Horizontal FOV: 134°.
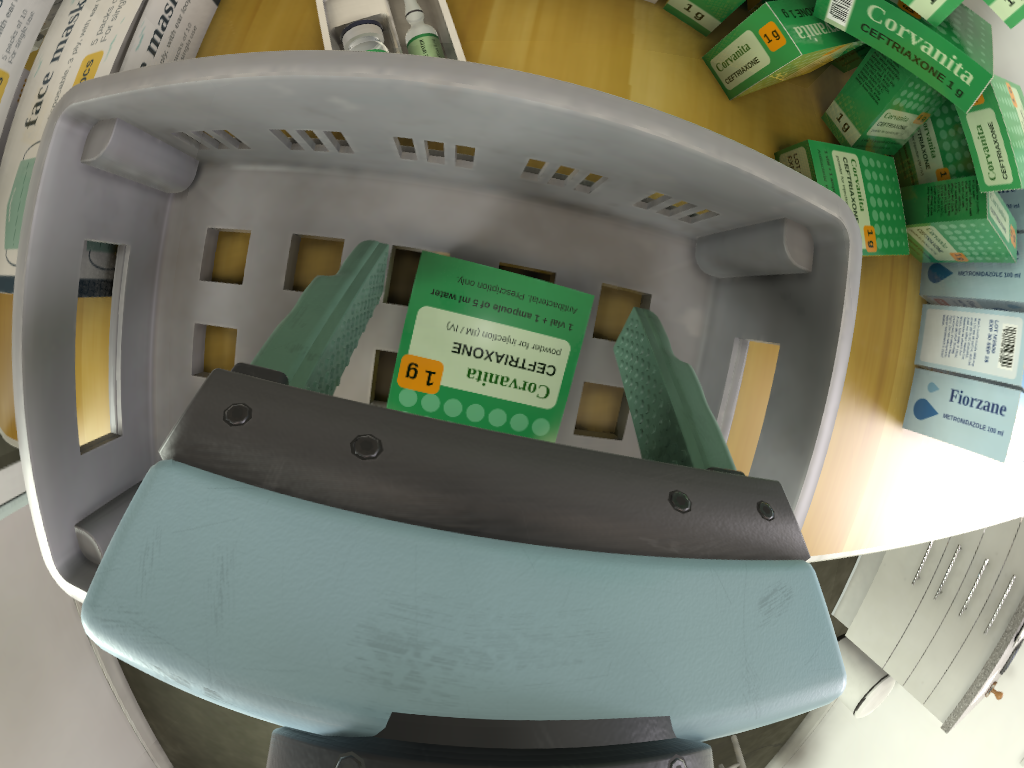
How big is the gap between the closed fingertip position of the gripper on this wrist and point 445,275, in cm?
2.6

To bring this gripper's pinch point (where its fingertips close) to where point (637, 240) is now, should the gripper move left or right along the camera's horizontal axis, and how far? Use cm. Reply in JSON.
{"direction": "right", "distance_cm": 6.0}

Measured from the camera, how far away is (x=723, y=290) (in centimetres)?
19.3

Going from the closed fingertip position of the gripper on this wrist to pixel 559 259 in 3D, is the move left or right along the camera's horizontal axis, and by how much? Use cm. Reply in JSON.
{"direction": "right", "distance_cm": 2.3}

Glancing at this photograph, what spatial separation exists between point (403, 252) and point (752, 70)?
20.9 centimetres

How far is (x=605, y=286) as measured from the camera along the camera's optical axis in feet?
0.680

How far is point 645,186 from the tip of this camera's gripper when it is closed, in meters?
0.064

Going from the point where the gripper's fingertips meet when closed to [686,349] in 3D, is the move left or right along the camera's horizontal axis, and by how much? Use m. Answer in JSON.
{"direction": "right", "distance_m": 0.088}

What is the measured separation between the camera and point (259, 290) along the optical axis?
175 mm

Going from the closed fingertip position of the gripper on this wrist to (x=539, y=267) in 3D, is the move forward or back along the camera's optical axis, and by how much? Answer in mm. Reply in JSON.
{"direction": "forward", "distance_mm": 40}

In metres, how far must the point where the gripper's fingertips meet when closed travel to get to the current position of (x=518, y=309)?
0.012

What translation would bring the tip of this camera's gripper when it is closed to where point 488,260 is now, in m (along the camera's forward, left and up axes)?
(0.037, 0.009, 0.024)

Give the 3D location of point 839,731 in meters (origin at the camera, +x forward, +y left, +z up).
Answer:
(1.261, -1.666, -1.768)

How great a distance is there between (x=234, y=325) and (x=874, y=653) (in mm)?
1973

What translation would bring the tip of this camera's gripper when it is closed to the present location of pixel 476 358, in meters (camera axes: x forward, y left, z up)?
(0.012, 0.012, -0.021)

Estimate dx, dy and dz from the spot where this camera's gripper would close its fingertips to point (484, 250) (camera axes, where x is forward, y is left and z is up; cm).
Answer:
(3.6, 1.1, 2.8)

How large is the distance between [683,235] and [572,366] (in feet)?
0.303

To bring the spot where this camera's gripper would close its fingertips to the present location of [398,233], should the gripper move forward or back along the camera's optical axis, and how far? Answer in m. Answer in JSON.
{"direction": "forward", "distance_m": 0.030}

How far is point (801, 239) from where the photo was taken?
0.428 feet

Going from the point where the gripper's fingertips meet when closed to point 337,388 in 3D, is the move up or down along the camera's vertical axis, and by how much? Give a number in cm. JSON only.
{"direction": "down", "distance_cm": 3.2}
